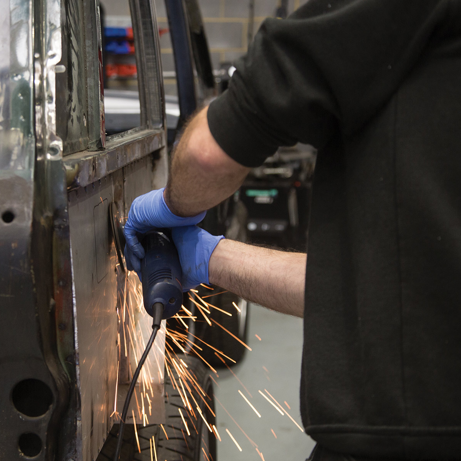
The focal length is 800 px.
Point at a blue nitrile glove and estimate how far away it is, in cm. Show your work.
Pixel: (148, 221)
Edge pixels: (124, 249), (166, 206)
Size in pixels = √((166 - 124)² + (249 - 206)²) = 60 px
Physical size ≈ 9.6 cm
Depth = focal length · physical size / size in pixels = 800 · 9.6 / 60 = 128.0 cm
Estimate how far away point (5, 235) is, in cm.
96.6
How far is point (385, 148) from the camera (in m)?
0.92
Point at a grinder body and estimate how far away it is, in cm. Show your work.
Pixel: (161, 274)
Edge pixels: (156, 230), (166, 318)
Size in pixels = √((166 - 156)² + (318 - 230)²) = 89 px
Physical size ≈ 14.0 cm
Depth = focal length · physical size / size in pixels = 800 · 14.0 / 89 = 125.8 cm
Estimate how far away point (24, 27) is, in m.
1.01
